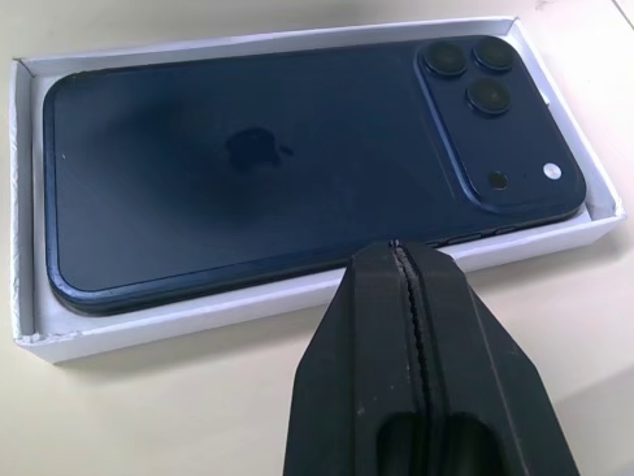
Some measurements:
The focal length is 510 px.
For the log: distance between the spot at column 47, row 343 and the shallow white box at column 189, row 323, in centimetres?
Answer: 3.3 cm
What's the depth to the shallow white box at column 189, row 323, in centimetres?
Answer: 13.7 cm
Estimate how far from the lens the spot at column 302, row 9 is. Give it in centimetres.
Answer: 20.9 cm
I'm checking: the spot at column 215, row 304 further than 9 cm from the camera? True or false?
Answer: true
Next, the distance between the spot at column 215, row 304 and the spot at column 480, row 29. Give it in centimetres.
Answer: 14.9 cm
